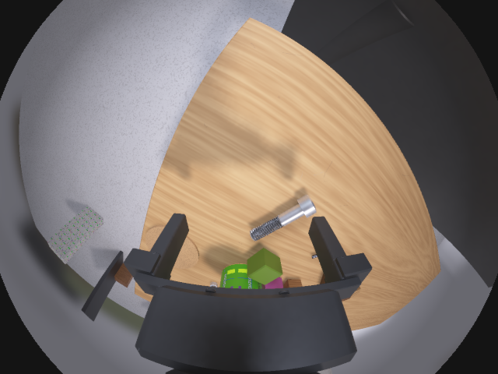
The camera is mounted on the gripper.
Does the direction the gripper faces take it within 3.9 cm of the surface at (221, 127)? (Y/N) N
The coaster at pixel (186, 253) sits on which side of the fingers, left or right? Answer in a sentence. To bring the tool in line with the coaster at pixel (186, 253), nudge it left.
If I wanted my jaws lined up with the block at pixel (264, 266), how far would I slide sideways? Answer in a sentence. Centering the tool tip on the block at pixel (264, 266) calls for a sideways translation of 19 mm right.
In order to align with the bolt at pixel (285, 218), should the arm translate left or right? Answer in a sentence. Relative to the end effector, the bolt at pixel (285, 218) falls on the right.
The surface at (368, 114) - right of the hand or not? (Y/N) Y
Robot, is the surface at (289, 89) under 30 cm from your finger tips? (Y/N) Y
